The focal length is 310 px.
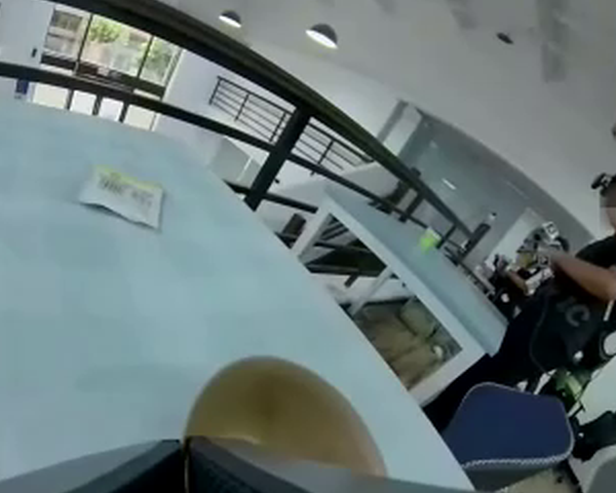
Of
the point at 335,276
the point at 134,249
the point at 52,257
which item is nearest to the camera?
the point at 52,257

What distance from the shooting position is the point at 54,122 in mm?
352

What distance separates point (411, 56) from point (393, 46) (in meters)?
0.377

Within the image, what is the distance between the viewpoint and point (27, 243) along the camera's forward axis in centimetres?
15.8

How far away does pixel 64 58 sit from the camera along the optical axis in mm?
4403

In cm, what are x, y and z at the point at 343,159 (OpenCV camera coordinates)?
(67.4, -154.3, 578.7)

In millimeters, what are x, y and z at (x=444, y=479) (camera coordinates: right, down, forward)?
(147, 208, 258)

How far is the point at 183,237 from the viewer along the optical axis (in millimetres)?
300

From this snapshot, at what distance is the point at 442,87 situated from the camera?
15.823ft

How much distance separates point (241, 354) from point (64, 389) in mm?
129

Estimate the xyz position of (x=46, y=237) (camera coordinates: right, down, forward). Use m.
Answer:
(-0.191, -0.014, 0.176)

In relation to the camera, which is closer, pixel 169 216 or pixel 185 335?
pixel 185 335

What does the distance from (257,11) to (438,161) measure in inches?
180.69

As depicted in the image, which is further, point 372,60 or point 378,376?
point 372,60

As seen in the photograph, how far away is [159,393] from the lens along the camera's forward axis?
0.477 ft

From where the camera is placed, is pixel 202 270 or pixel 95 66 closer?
pixel 202 270

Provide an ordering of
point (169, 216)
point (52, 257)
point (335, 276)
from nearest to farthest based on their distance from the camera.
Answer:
point (52, 257) → point (169, 216) → point (335, 276)

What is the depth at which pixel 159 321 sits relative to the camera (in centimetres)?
18.8

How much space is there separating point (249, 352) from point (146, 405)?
9.8 cm

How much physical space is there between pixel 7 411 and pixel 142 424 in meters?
0.069

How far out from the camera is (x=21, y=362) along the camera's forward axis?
0.100 metres

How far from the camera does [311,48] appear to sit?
18.836 feet

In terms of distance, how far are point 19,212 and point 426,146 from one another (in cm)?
612.9
